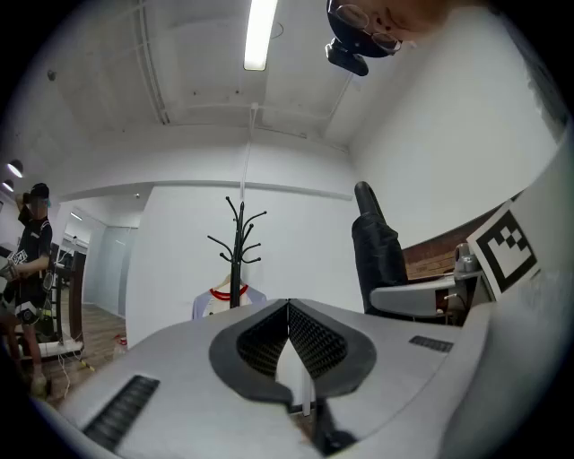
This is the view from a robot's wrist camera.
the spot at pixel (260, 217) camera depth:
1.27m.
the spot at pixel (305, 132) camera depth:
1.77m.
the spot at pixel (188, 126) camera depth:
1.51m.
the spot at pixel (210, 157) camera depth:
1.36m.
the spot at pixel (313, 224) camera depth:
1.35m.
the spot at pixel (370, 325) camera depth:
0.06m.
